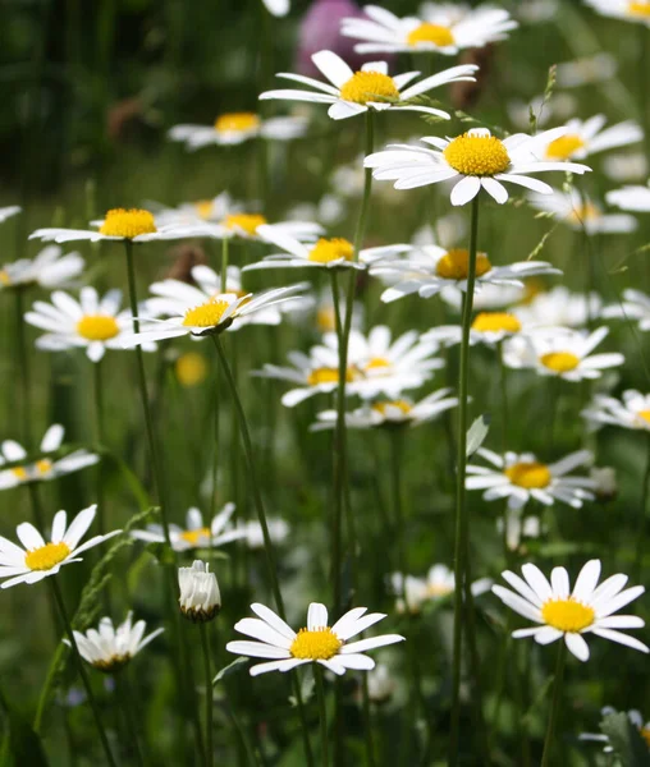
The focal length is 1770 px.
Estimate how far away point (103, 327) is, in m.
0.555
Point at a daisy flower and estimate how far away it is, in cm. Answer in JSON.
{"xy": [472, 164], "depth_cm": 42.6}
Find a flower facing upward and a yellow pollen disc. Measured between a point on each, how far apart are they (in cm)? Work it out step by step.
Flower facing upward: pixel (310, 641), depth: about 39.4 cm
Yellow pollen disc: pixel (477, 155), depth: about 42.7 cm
Difference across the image: about 11.9 cm
Depth difference = 42.7 - 39.4 = 3.3 cm
Straight-line distance = sqrt(difference across the image^2 + depth difference^2) = sqrt(11.9^2 + 3.3^2) = 12.3 cm
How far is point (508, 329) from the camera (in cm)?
53.1
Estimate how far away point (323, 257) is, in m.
0.473
